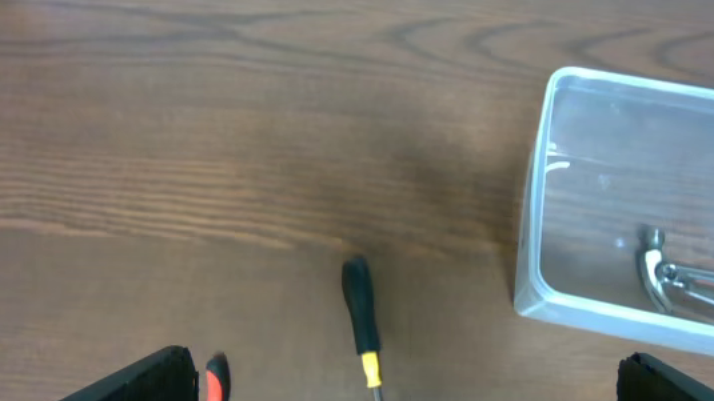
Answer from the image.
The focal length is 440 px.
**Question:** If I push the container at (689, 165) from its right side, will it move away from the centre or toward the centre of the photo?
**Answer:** toward the centre

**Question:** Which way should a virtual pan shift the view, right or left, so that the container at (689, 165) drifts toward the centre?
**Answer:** right

